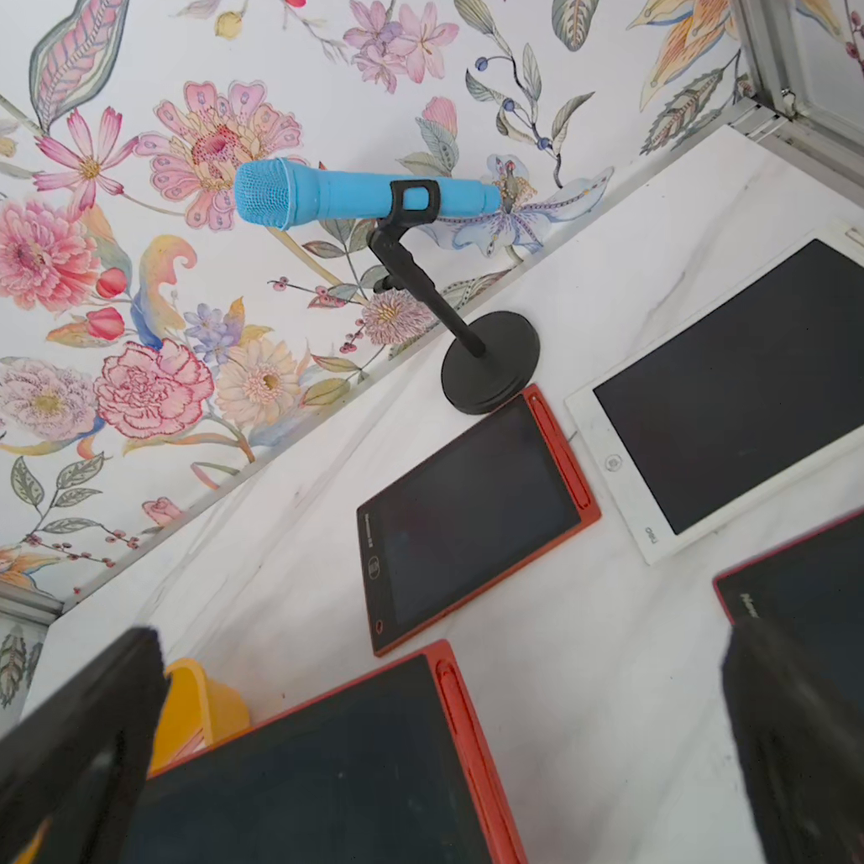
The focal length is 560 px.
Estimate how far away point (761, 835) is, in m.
0.089
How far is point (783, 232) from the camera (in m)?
0.469
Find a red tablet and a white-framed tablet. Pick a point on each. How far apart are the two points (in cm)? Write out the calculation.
Red tablet: at (357, 783), depth ≈ 30.5 cm
White-framed tablet: at (833, 346), depth ≈ 39.3 cm
Difference across the image ≈ 39.0 cm
Depth difference = 39.3 − 30.5 = 8.8 cm
Straight-line distance = √(difference across the image² + depth difference²) = √(39.0² + 8.8²) = 40.0 cm
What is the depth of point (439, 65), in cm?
53.5
